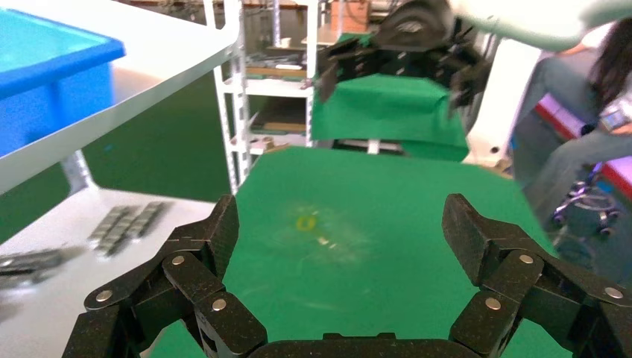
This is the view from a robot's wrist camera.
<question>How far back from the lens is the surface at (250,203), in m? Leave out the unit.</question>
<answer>0.63</answer>
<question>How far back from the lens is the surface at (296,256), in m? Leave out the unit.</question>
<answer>0.52</answer>
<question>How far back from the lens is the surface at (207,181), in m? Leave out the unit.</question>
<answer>1.96</answer>
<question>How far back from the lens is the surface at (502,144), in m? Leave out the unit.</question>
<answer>1.87</answer>
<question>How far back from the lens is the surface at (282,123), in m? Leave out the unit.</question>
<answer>1.81</answer>
